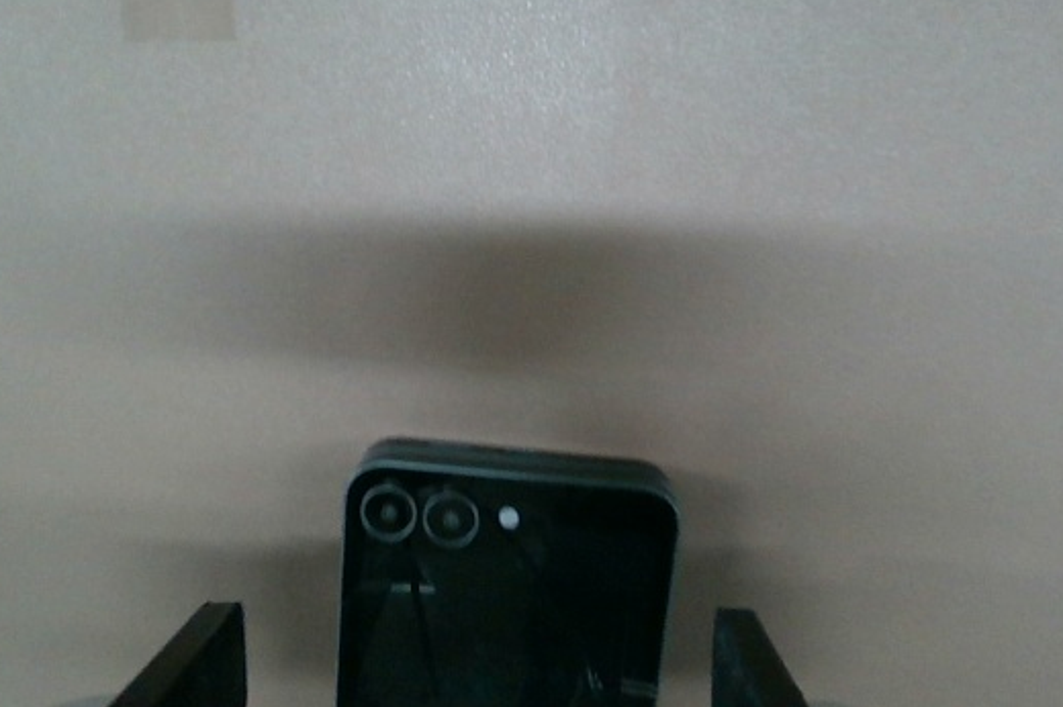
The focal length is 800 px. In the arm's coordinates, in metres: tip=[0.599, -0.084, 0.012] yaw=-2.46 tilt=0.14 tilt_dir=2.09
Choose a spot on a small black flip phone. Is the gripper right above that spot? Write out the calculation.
Small black flip phone: pixel (503, 644)
Spot straight below the gripper: (482, 622)
Gap right in the picture ≈ 0.003 m
Gap up in the picture ≈ -0.005 m
Picture right, in the arm's axes = (cos(yaw), sin(yaw)) = (cos(-2.46), sin(-2.46)) = (-0.777, -0.630)
Picture up, in the arm's axes = (-sin(yaw), cos(yaw)) = (0.630, -0.777)
Move = gap right × picture right + gap up × picture up = 0.003 × (-0.777, -0.630) + (-0.005) × (0.630, -0.777) = (-0.005, 0.002) m
New position = tip + move = (0.599, -0.084) + (-0.005, 0.002) = (0.594, -0.082) m
Distance to move = √((-0.005)² + 0.002²) = 0.005 m
Lined up (within 0.02 m)? 0.005 < 0.02, so yes
